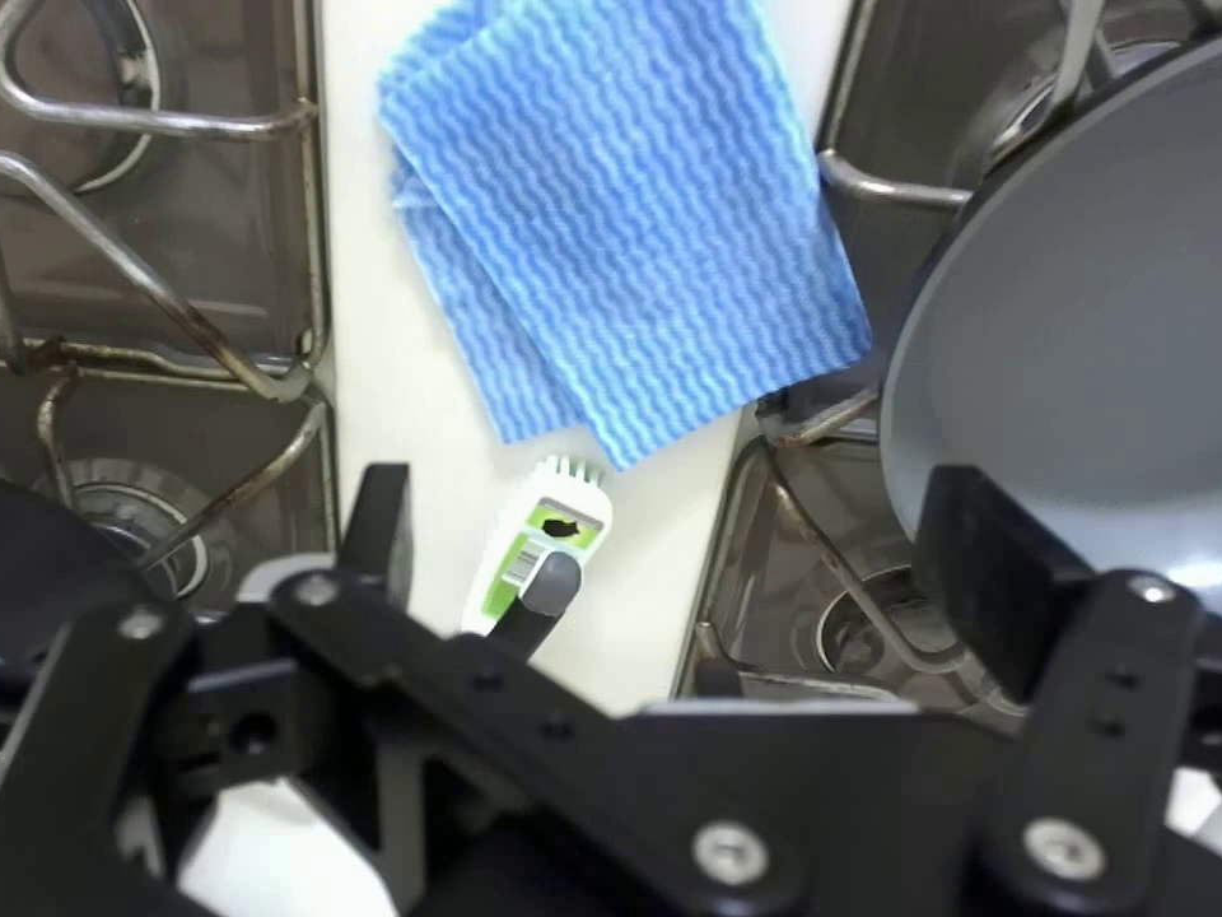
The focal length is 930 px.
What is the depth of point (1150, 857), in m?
0.072
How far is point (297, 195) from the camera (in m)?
0.347
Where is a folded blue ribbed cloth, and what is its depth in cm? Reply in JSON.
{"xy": [629, 218], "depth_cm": 33.1}
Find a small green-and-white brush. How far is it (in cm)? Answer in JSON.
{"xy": [535, 545], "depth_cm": 37.4}
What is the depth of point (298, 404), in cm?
39.1
